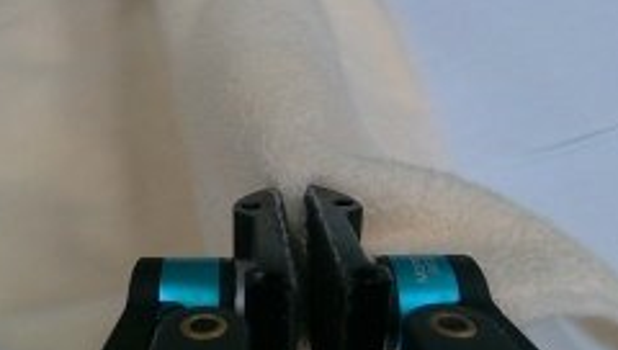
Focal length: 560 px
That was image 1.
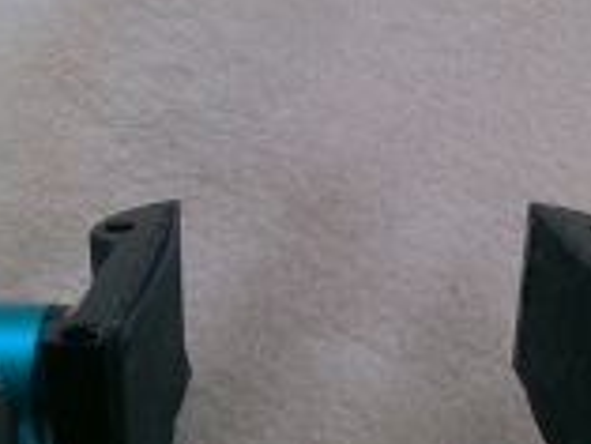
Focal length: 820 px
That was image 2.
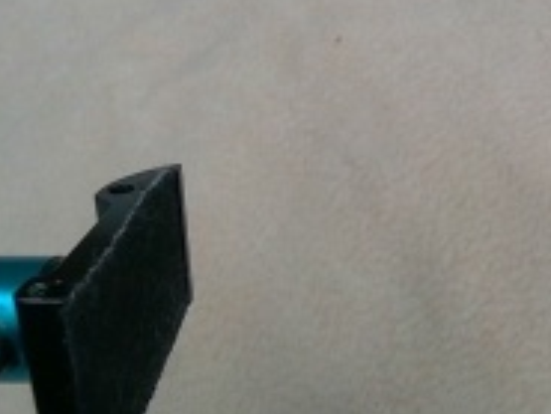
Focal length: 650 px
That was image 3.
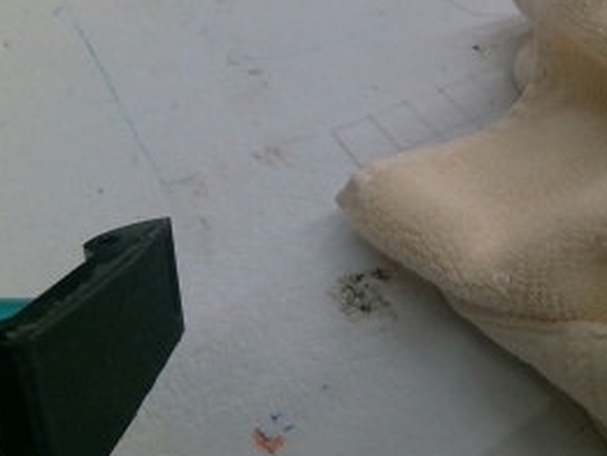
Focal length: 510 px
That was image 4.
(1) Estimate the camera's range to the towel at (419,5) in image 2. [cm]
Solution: 16.1 centimeters.
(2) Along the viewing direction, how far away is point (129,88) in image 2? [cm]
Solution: 14.4 centimeters.
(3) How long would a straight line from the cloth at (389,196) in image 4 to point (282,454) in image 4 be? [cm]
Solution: 8.1 centimeters.
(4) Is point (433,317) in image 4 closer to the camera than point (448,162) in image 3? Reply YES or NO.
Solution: YES.
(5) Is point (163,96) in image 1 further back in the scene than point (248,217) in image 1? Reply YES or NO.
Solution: YES.
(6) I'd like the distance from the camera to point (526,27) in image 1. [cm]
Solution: 32.1 centimeters.
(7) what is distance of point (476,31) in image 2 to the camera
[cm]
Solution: 15.9 centimeters.
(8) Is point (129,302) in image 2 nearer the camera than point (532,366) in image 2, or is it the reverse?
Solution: Point (129,302) in image 2.
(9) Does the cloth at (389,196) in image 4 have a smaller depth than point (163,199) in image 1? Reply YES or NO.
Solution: YES.
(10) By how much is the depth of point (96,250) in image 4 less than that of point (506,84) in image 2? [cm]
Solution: 6.7 centimeters.
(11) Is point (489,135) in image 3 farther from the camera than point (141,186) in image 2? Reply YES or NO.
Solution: YES.
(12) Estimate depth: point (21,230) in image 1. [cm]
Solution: 22.9 centimeters.
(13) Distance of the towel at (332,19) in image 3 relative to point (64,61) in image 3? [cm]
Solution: 9.8 centimeters.
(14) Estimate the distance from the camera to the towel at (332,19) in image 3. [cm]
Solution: 22.9 centimeters.
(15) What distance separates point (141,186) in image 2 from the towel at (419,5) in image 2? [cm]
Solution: 6.7 centimeters.
